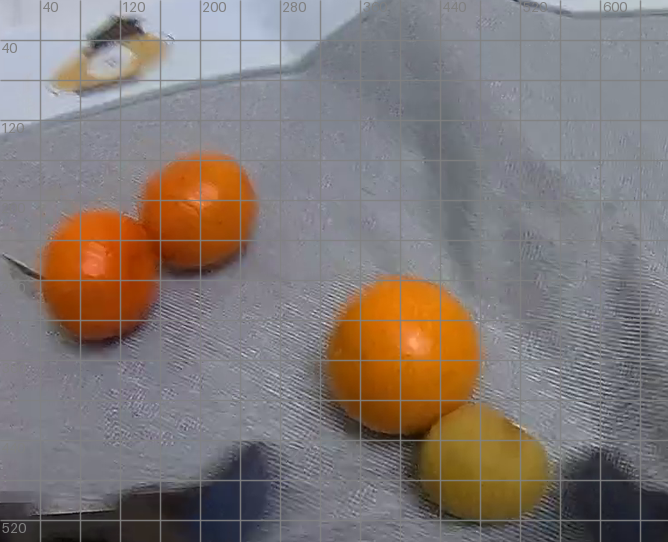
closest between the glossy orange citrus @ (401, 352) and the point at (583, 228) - the glossy orange citrus @ (401, 352)
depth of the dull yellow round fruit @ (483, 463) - 13.8 centimeters
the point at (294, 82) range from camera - 27.6 centimeters
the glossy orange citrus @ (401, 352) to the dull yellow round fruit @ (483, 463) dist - 3.1 centimeters
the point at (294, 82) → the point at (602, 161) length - 13.2 centimeters
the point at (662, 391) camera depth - 15.4 centimeters
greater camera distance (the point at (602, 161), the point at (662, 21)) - the point at (662, 21)
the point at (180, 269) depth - 21.0 centimeters
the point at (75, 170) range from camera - 25.5 centimeters
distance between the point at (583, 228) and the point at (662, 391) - 5.8 centimeters
